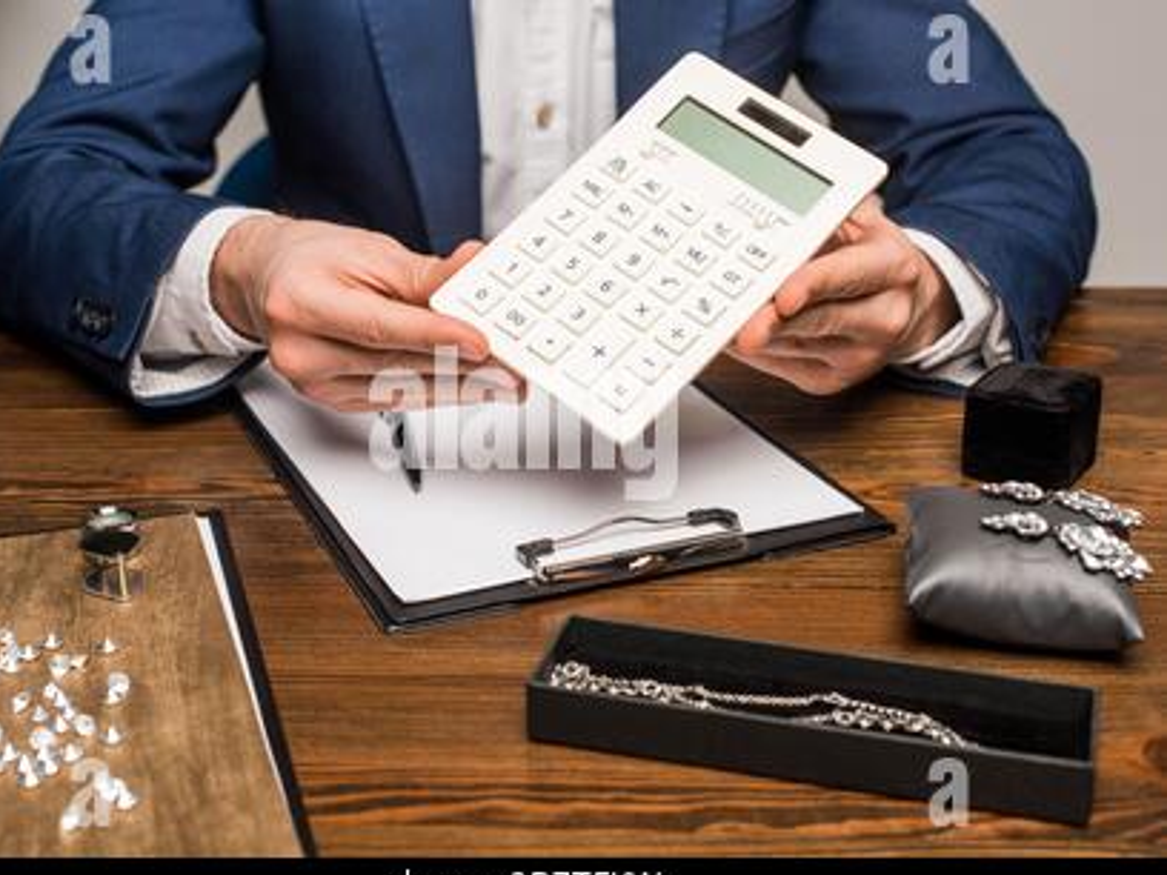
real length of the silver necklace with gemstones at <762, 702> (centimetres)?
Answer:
Roughly 16.9 cm.
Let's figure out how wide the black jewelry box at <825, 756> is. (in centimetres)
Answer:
Roughly 4.7 cm.
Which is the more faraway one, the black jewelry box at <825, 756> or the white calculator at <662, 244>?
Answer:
The white calculator.
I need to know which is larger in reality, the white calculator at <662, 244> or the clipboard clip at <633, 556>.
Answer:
The white calculator.
